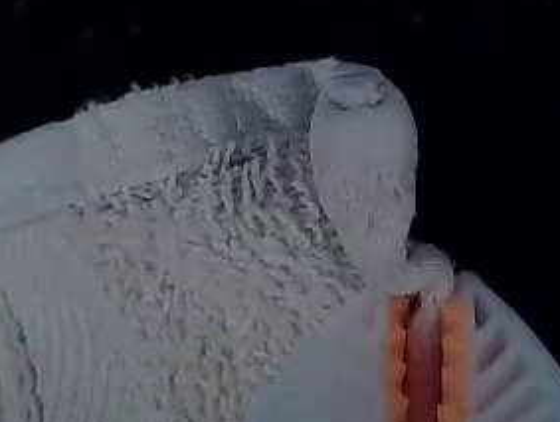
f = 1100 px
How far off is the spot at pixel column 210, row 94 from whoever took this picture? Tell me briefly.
Measured from the camera, the spot at pixel column 210, row 94 is 4.7in away.
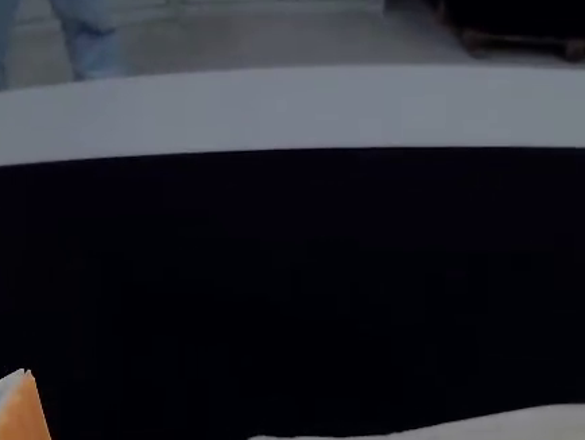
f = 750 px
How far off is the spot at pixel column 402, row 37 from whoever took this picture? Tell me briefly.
Measured from the camera, the spot at pixel column 402, row 37 is 123.9in away.
